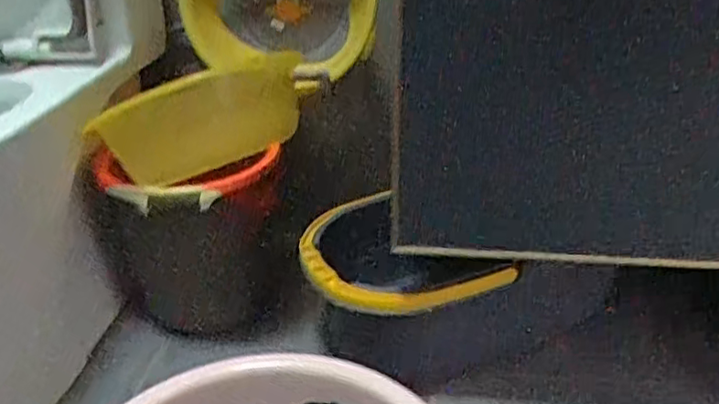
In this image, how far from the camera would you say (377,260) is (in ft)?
3.018

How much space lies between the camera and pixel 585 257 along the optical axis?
662 millimetres

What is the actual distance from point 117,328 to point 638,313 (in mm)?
680

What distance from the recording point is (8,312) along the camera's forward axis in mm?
828

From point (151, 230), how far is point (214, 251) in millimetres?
87

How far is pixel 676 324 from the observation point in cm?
73.1

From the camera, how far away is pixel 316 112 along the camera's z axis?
95.5 cm

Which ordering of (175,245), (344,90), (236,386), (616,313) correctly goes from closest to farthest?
(236,386), (616,313), (175,245), (344,90)

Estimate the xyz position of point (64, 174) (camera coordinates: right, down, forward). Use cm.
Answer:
(-38.9, -3.7, 83.6)

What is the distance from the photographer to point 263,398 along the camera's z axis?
670mm

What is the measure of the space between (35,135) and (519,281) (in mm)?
634

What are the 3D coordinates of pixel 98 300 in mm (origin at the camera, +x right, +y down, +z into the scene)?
(-356, 134, 865)

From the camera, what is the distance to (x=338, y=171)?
103.9cm

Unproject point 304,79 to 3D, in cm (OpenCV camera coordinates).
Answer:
(-8.0, -17.7, 92.2)

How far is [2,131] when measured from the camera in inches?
31.82

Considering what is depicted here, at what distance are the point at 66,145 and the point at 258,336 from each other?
1.220 feet

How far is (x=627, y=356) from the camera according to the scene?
2.611 ft

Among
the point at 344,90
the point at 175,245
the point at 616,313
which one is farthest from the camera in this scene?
the point at 344,90

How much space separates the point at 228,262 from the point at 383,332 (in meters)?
0.236

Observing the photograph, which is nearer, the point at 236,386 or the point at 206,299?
the point at 236,386

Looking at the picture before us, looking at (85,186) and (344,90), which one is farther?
(344,90)

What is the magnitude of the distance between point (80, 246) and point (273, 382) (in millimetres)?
360

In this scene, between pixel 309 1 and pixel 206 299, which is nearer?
pixel 206 299
